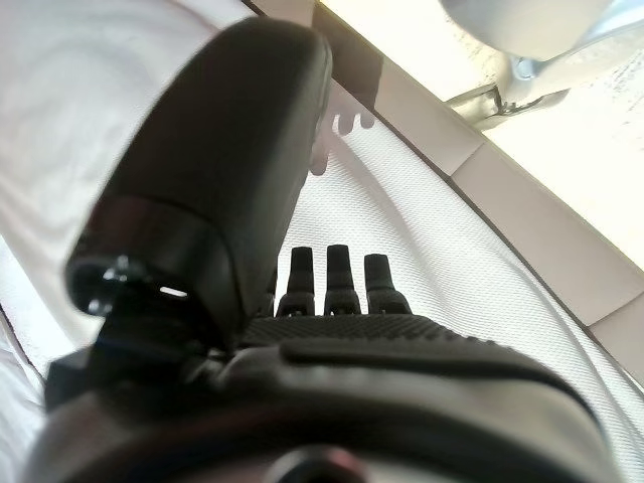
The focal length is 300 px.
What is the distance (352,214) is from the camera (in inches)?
11.66

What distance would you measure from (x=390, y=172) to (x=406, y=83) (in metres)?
0.15

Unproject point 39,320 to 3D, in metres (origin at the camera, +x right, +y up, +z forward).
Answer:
(-0.478, -0.152, 0.560)

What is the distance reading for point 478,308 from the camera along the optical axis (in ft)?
0.93

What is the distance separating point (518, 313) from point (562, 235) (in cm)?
16.8

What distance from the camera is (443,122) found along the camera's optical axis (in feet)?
1.23

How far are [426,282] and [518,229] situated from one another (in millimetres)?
190

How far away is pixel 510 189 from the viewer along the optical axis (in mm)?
374

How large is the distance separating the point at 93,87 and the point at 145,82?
0.268 ft

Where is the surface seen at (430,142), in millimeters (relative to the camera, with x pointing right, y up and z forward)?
(161, 117, 370)

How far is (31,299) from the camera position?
1.816 feet

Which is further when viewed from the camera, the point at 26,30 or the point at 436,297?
the point at 26,30

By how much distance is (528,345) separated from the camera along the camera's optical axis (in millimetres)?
280

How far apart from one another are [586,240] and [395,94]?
0.30 m

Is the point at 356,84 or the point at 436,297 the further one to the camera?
the point at 356,84

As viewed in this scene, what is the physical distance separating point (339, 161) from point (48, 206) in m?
0.45

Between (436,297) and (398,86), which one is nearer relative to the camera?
(436,297)

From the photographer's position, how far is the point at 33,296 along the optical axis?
1.791 feet

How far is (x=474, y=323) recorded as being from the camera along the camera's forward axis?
0.28 m

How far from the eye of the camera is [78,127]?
396 mm

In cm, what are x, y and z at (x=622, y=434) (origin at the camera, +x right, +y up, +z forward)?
(30.1, -18.2, 27.1)
